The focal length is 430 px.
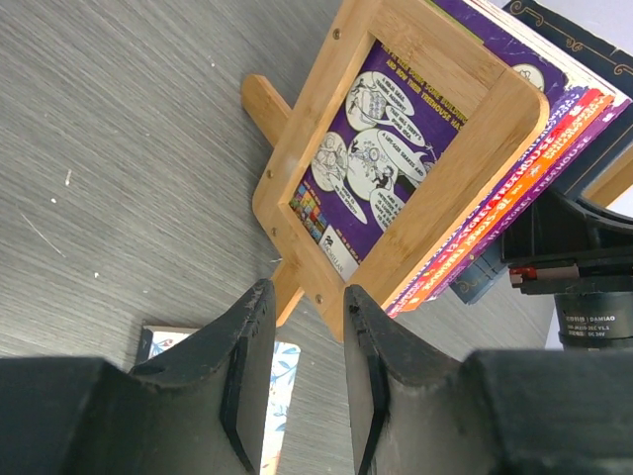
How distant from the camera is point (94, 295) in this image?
0.955 ft

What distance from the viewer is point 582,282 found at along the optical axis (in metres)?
0.278

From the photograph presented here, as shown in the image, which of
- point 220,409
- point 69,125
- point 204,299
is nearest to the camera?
point 220,409

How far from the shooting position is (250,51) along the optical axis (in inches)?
14.53

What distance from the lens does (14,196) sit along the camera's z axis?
259 millimetres

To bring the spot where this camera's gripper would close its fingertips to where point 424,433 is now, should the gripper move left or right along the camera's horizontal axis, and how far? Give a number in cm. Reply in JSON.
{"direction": "right", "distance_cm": 1.6}

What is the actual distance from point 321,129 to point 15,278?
0.219m

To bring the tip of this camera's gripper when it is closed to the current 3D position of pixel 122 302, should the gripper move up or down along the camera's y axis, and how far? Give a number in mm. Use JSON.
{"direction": "down", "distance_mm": 28}

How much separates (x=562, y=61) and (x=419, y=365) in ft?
0.655

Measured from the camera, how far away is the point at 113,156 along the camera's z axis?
0.975 ft

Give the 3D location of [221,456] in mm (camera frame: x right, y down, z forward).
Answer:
(-15, 34, 65)

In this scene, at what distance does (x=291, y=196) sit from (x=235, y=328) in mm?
249

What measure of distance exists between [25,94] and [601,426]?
32.2 centimetres

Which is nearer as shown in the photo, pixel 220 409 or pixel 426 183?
pixel 220 409

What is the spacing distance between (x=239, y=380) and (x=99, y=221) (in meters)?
0.257

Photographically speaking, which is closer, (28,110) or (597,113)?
(597,113)

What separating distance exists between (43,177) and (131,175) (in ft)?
0.181

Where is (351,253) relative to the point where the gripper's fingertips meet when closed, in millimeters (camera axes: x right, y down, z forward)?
(28, -7, 152)

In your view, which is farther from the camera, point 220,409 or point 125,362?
point 125,362

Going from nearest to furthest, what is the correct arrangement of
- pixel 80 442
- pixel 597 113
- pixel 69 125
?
pixel 80 442, pixel 597 113, pixel 69 125

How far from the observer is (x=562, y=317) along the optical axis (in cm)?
29.9

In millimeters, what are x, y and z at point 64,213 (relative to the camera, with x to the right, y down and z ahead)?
(-165, -16, 278)

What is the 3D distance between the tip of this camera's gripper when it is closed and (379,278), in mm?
129

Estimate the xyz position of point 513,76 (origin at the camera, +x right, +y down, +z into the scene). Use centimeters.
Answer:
(9.0, -7.4, 19.5)

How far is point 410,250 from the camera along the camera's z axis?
250 millimetres

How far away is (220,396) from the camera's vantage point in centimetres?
6.3

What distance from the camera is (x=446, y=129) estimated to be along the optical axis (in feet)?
0.774
